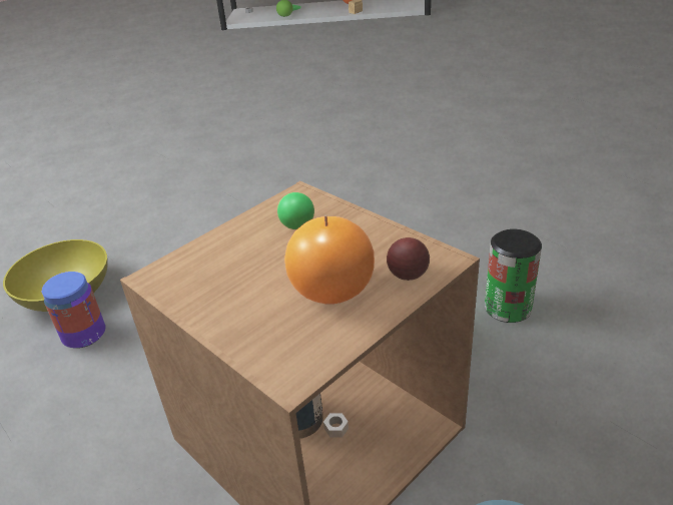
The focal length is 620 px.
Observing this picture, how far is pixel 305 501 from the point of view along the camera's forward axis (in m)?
0.534

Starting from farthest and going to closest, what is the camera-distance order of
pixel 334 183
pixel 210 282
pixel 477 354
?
pixel 334 183
pixel 477 354
pixel 210 282

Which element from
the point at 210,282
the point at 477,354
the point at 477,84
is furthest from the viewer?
the point at 477,84

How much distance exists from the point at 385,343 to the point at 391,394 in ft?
0.228

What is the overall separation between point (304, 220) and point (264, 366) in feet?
0.631

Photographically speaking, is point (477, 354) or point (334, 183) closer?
point (477, 354)

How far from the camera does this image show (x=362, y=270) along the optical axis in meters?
0.528

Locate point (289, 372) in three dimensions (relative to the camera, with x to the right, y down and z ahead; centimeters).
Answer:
(-3.8, 9.7, 49.8)

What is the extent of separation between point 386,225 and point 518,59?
129.1 centimetres

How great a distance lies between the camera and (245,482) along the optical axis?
2.059 feet

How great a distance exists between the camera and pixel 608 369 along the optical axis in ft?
2.670

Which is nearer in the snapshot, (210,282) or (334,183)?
(210,282)

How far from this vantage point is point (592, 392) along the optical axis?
0.785 metres

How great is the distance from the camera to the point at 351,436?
0.743 meters

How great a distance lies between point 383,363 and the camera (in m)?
0.802

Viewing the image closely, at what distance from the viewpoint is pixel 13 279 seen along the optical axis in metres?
0.991

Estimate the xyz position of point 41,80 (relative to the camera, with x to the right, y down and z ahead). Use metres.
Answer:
(-0.940, -0.548, 1.928)

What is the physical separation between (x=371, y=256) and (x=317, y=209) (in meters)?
0.173

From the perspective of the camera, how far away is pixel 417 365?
751mm

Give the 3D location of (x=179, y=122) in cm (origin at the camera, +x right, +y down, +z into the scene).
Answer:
(-40.2, -33.3, 157.0)

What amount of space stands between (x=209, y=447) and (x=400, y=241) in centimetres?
30.9

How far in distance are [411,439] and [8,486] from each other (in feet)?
1.581
